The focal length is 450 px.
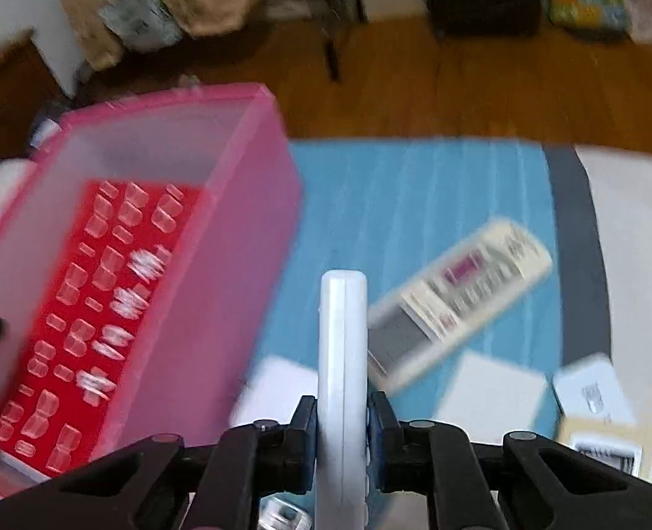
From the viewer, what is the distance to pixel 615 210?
0.296 m

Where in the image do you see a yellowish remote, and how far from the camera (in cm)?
[503,267], 27.2 cm

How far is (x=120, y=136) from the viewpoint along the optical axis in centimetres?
37.4

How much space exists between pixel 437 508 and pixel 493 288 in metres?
0.222

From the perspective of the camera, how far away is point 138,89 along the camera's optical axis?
1535mm

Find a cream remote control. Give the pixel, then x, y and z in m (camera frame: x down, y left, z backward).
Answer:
(462,301), at (0.021, -0.082, -0.266)

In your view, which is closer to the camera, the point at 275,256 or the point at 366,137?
the point at 275,256

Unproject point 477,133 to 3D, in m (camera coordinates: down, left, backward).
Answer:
(-0.328, -0.366, -1.053)

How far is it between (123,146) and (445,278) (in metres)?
0.302

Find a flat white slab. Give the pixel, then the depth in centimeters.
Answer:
(494, 398), 22.4 centimeters

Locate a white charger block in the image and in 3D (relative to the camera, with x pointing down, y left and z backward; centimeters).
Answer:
[276, 386], at (6.7, 2.8, -24.8)

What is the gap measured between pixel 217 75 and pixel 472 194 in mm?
1374

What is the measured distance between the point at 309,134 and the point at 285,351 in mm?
960

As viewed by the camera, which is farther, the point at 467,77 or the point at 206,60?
the point at 206,60

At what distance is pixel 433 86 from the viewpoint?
1198 mm

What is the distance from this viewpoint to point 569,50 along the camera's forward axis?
122.1 centimetres

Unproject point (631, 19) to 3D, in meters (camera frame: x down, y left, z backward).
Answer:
(-0.891, -1.049, -1.175)

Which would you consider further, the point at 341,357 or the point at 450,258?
the point at 450,258

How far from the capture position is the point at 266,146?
0.273 m

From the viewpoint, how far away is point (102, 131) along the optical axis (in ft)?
1.219

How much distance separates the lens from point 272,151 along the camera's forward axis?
283 millimetres
